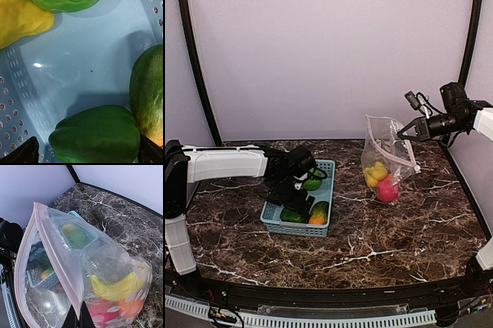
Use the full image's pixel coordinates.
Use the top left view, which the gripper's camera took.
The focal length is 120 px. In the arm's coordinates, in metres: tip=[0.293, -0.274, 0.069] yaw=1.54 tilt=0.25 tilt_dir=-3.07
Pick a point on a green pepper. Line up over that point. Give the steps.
Green pepper: pixel (97, 136)
Where the gripper would land: (87, 143)
Offset right in the image ≈ 0.007 m
Offset up in the image ≈ 0.015 m
Image right, in the arm's axes = (cos(yaw), sin(yaw)) = (cos(1.54), sin(1.54)) = (0.031, 1.000)
Image up, in the arm's axes = (-sin(yaw), cos(yaw)) = (-1.000, 0.031)
Move = offset right · image right + offset up · image up = 0.007 · (0.031, 1.000) + 0.015 · (-1.000, 0.031) = (-0.015, 0.007) m
Goal = tip + move = (0.293, -0.274) + (-0.015, 0.007) = (0.278, -0.267) m
Length of the move = √((-0.015)² + 0.007²) = 0.017 m
Lined up already (within 0.02 m)? 0.017 < 0.02, so yes
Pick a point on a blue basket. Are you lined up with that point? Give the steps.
Blue basket: pixel (80, 50)
Where the gripper would land: (87, 143)
Offset right in the image ≈ -0.008 m
Offset up in the image ≈ 0.082 m
Image right, in the arm's axes = (cos(yaw), sin(yaw)) = (cos(1.54), sin(1.54)) = (0.031, 1.000)
Image up, in the arm's axes = (-sin(yaw), cos(yaw)) = (-1.000, 0.031)
Move = offset right · image right + offset up · image up = -0.008 · (0.031, 1.000) + 0.082 · (-1.000, 0.031) = (-0.082, -0.005) m
Goal = tip + move = (0.293, -0.274) + (-0.082, -0.005) = (0.211, -0.279) m
Length of the move = √((-0.082)² + (-0.005)²) = 0.082 m
Lined up (within 0.02 m)? 0.082 ≥ 0.02, so no
